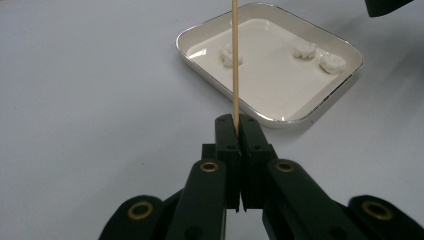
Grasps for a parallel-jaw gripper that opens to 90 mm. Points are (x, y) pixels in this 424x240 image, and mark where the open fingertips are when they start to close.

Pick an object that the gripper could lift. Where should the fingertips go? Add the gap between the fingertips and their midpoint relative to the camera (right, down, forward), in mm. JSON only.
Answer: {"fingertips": [[297, 41], [309, 72]], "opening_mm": 53, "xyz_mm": [100, -70, 237]}

